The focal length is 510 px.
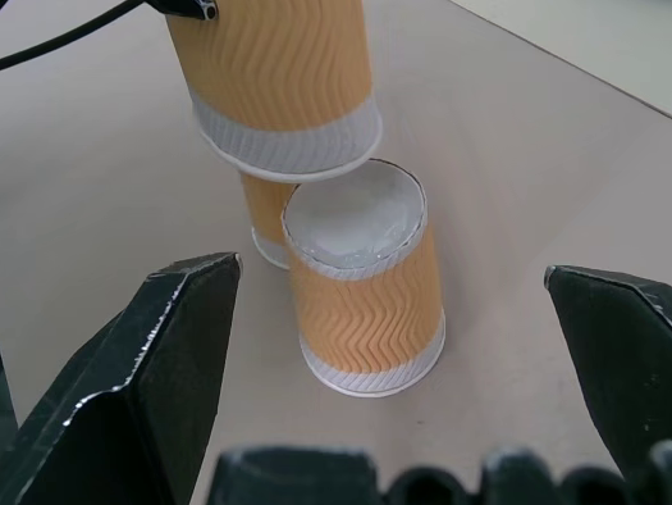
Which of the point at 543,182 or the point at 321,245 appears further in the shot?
the point at 543,182

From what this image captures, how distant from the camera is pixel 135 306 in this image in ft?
0.229

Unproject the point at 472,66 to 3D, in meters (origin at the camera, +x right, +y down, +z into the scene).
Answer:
(0.101, -0.137, 0.366)

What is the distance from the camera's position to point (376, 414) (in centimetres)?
22.0

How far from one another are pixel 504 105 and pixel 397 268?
0.713 ft

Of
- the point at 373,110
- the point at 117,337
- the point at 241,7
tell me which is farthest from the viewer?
the point at 373,110

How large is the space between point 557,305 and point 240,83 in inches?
4.02

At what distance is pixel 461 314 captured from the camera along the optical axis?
0.244 m

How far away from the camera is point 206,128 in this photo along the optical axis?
16.7 cm

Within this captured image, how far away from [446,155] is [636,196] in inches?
4.35

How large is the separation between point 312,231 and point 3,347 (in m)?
0.191

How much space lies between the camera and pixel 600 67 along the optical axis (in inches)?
13.79

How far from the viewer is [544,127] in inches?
12.52

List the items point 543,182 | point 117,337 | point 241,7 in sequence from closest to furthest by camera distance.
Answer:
point 117,337
point 241,7
point 543,182

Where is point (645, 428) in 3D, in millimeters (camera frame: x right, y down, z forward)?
(45, 25, 71)

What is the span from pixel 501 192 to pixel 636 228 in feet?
0.242

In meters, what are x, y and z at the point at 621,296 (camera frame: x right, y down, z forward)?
(0.044, 0.007, 0.076)

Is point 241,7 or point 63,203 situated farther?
point 63,203

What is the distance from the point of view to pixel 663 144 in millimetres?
298

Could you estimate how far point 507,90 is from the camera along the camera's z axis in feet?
1.131

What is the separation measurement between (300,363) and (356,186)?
9.8 centimetres

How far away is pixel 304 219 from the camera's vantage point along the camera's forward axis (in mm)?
173

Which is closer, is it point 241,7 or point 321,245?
point 241,7
